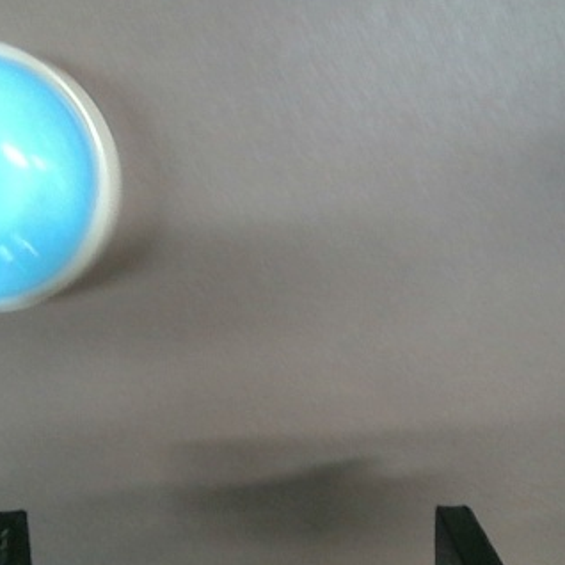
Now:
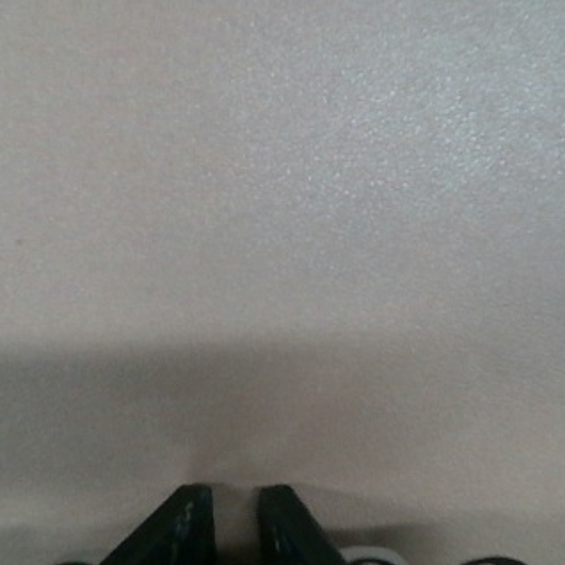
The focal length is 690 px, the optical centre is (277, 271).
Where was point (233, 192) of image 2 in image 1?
[486, 485]
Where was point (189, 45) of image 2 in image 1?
[452, 375]
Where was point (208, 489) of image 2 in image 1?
on the gripper
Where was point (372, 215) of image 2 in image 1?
out of view
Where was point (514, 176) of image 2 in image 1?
out of view
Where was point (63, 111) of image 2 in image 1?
[349, 429]
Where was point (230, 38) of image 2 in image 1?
[485, 369]
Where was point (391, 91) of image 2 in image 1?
out of view
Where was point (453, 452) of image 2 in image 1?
out of view
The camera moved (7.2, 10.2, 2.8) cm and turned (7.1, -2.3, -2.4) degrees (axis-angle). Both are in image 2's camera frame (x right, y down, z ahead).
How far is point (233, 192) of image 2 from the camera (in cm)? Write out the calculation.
Same point in image 1: (486, 485)
Lens distortion: small
Corrected for the turn = (486, 485) rotated by (-7.1, 2.3, 2.4) degrees = (516, 597)
Disparity in y = 597 - 192 = 405 px
Pixels from centre = 597 - 271 = 326 px
Depth = (focal length · move down - pixels from centre · move ahead) / disparity = (690 · 10.2 - 326 · 2.8) / 405 = (7038 - 912.8) / 405 = 6125.2 / 405 = 15.1 cm
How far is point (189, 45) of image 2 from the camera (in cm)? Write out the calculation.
Same point in image 1: (452, 375)
Lens distortion: small
Corrected for the turn = (452, 375) rotated by (-7.1, 2.3, 2.4) degrees = (481, 474)
Disparity in y = 474 - 45 = 429 px
Pixels from centre = 474 - 271 = 203 px
Depth = (focal length · move down - pixels from centre · move ahead) / disparity = (690 · 10.2 - 203 · 2.8) / 429 = (7038 - 568.4) / 429 = 6469.6 / 429 = 15.1 cm
